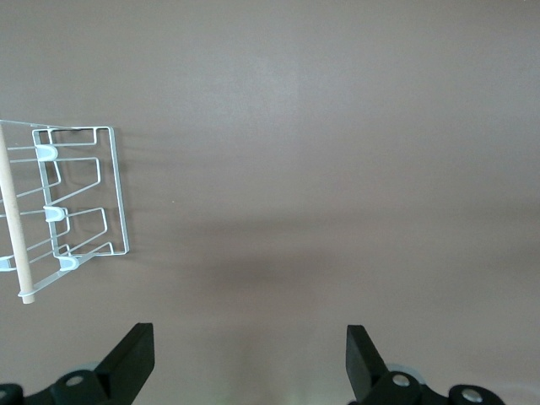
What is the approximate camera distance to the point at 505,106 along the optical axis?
55.7 cm

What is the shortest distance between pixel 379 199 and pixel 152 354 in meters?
0.504

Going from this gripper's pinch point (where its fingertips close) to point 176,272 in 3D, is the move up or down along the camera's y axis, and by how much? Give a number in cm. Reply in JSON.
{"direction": "down", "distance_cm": 6.1}

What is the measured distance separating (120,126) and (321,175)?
1.171ft

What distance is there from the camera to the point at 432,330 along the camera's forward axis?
643mm

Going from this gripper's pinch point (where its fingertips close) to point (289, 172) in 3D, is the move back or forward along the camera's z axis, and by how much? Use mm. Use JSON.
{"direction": "forward", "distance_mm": 412}

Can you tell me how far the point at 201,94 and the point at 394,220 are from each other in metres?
0.406

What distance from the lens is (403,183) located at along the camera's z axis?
58.3cm

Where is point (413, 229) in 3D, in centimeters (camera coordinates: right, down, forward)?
(26.0, 4.2, 60.0)

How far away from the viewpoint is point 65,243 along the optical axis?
23.34 inches

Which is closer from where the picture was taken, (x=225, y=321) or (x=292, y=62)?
(x=292, y=62)

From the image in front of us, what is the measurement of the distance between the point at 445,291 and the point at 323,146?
36.9cm

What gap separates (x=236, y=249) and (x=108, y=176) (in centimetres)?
26.0

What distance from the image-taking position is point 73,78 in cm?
53.8

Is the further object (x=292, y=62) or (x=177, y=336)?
(x=177, y=336)

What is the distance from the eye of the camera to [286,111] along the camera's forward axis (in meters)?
0.555

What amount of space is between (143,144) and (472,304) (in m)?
0.684

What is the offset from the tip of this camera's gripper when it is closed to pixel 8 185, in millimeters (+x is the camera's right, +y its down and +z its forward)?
(-320, -88, 240)

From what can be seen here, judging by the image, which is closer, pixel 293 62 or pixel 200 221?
pixel 293 62

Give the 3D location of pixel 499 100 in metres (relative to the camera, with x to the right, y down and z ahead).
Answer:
(0.388, -0.181, 0.555)

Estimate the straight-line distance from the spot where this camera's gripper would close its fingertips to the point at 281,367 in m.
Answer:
0.558

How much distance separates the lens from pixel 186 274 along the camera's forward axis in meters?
0.612

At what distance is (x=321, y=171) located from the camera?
1.890ft

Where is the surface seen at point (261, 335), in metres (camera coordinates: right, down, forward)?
(-0.023, 0.254, 0.641)

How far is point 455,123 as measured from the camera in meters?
0.562
